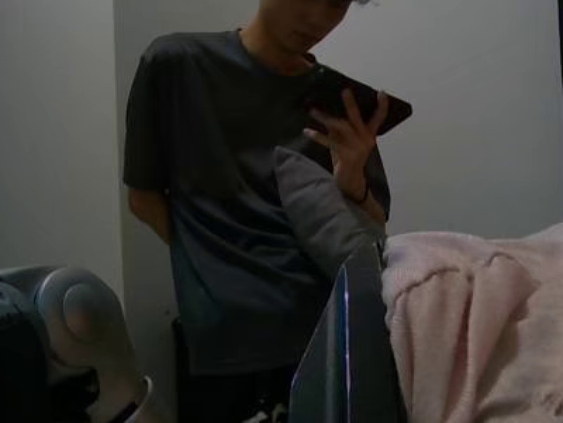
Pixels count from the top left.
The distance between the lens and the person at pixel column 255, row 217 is 943 mm.
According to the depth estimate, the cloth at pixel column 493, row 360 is 73 mm from the camera.
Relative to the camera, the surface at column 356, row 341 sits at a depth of 74 mm.
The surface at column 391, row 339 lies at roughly 75 mm from the camera.
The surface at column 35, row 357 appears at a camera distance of 282 mm.
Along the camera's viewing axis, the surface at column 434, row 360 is 73 mm out.
